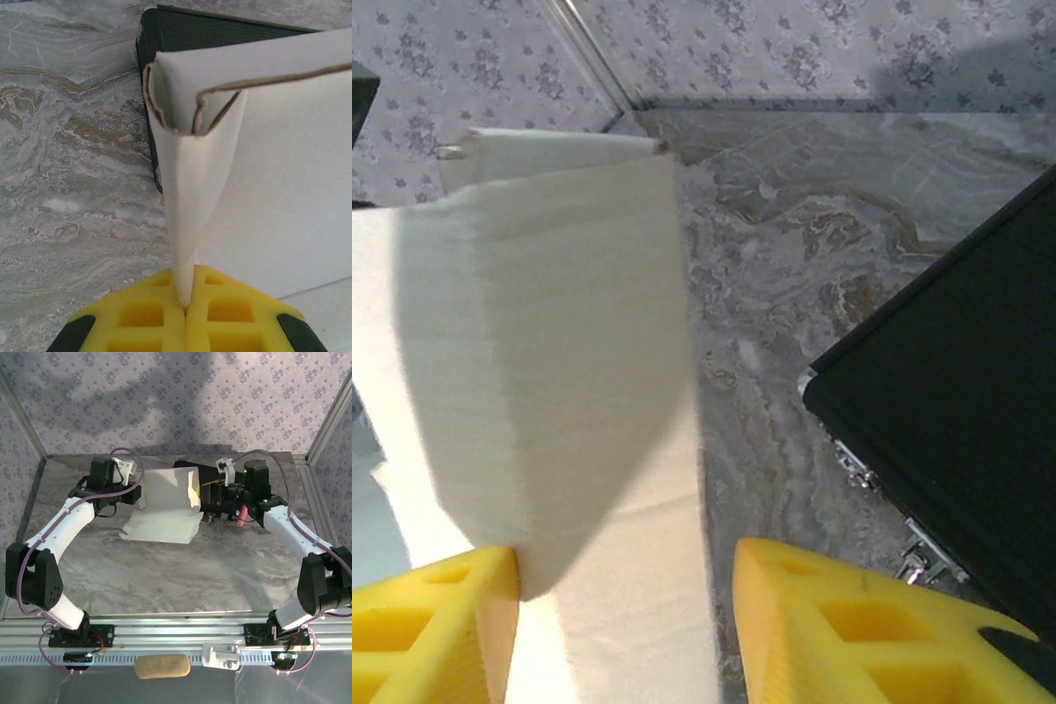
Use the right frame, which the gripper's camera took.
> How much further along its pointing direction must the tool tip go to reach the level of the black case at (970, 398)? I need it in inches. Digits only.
6
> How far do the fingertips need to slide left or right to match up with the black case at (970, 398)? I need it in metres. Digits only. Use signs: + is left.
-0.15
